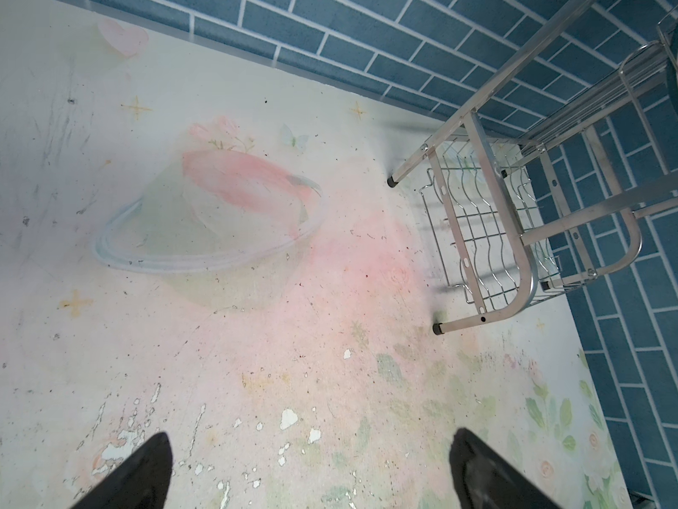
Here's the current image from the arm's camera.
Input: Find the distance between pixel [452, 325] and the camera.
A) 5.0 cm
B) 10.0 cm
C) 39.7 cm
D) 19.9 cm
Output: C
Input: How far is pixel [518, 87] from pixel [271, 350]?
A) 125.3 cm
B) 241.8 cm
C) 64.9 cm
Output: C
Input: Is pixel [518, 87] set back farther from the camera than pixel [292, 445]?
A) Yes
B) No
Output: A
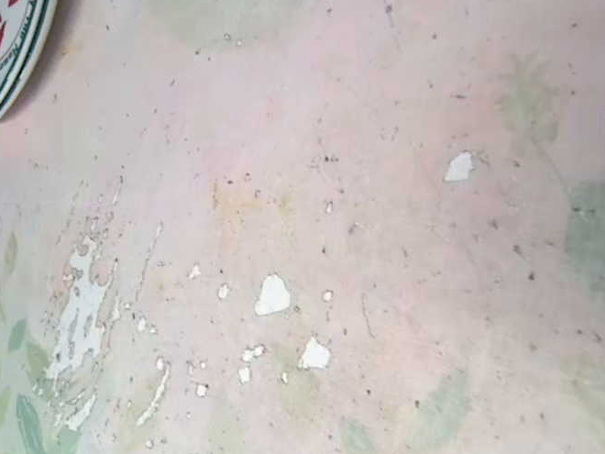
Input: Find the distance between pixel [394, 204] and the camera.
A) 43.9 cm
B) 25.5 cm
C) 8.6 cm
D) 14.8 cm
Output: B
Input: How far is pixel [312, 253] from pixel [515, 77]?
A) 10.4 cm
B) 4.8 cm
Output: A
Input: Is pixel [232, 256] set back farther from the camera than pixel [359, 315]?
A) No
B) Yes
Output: B
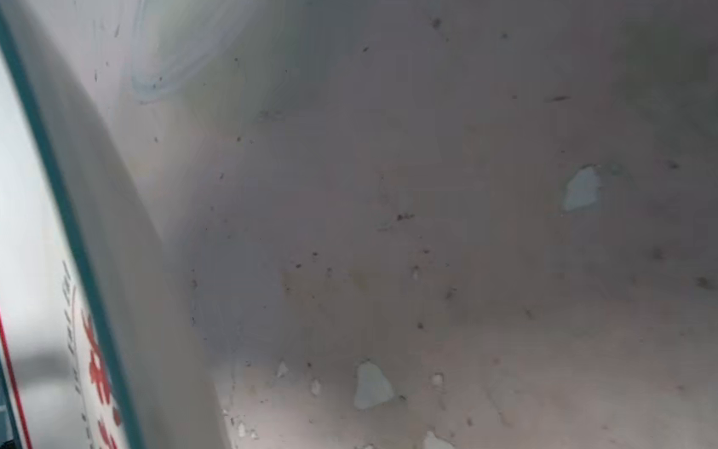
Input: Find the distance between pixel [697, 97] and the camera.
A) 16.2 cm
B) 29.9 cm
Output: A
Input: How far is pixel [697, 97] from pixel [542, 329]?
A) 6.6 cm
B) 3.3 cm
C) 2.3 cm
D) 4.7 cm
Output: A
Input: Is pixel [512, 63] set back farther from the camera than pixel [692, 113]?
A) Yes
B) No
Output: A
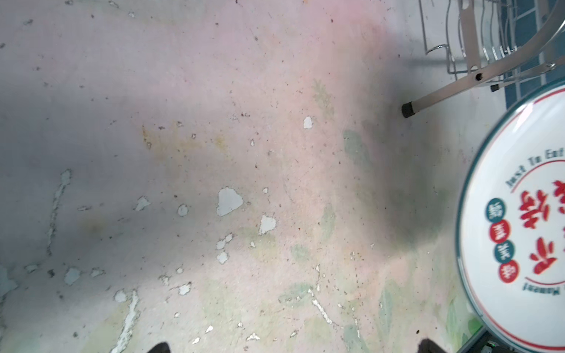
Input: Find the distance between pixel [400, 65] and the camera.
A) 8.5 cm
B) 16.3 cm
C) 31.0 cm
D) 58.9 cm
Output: C
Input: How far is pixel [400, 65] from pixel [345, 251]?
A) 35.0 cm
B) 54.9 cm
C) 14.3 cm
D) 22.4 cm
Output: D
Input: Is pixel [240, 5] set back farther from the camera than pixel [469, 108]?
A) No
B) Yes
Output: A
